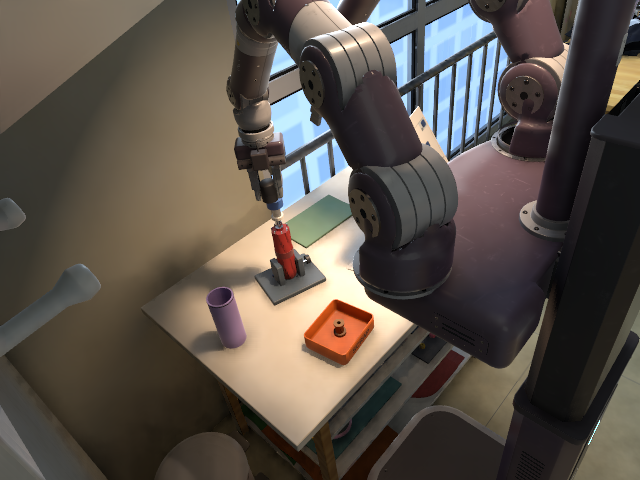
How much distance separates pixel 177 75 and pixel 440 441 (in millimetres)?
1202

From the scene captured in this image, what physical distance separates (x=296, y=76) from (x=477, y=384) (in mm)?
1255

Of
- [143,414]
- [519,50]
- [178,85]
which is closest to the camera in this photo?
[519,50]

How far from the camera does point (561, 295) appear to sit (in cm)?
59.8

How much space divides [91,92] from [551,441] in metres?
1.069

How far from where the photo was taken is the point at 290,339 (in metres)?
1.105

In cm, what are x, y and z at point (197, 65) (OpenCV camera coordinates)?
(-29.6, -42.1, 117.9)

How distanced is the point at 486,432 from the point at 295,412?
2.345 ft

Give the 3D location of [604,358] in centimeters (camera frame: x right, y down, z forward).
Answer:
(36.2, 15.1, 62.2)

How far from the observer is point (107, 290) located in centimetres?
123.2

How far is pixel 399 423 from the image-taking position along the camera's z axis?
1.668 m

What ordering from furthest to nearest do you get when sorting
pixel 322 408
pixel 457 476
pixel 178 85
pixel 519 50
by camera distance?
pixel 457 476 → pixel 178 85 → pixel 322 408 → pixel 519 50

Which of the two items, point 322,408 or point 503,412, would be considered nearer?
point 322,408

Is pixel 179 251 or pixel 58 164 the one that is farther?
pixel 179 251

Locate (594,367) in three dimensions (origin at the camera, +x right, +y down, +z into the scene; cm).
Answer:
(35.6, 16.5, 63.4)

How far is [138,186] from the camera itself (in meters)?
1.185

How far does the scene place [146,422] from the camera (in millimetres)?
1512

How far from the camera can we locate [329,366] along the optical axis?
103.7cm

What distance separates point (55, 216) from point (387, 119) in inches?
33.20

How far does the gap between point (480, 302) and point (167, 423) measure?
4.345ft

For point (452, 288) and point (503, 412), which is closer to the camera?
point (452, 288)

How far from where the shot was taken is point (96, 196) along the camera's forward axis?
43.96 inches

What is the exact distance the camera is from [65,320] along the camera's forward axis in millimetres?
1177
